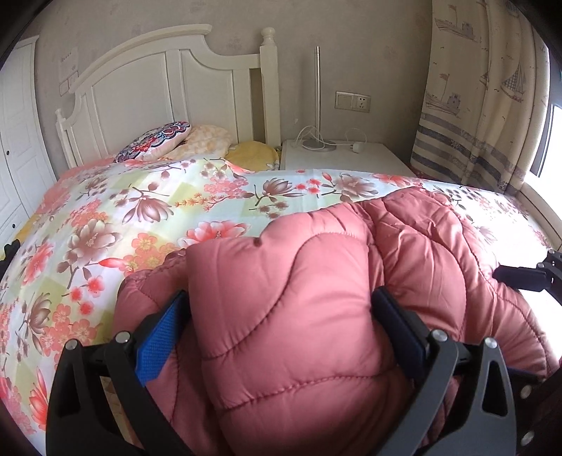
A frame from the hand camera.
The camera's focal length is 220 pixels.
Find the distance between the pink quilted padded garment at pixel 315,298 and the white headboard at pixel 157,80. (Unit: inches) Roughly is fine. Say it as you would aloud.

Forty-six inches

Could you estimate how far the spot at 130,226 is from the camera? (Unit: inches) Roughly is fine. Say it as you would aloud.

Nine inches

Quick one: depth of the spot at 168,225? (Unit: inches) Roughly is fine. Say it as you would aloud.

Ten inches

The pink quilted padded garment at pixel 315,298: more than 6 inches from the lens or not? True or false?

False

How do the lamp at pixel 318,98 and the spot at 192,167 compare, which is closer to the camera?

The spot at 192,167

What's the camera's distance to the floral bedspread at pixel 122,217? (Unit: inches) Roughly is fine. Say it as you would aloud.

Nine inches

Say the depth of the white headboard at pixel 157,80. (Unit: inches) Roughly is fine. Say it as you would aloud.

Twenty-nine inches

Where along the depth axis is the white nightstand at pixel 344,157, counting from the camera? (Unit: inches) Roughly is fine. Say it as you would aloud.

Thirty-one inches

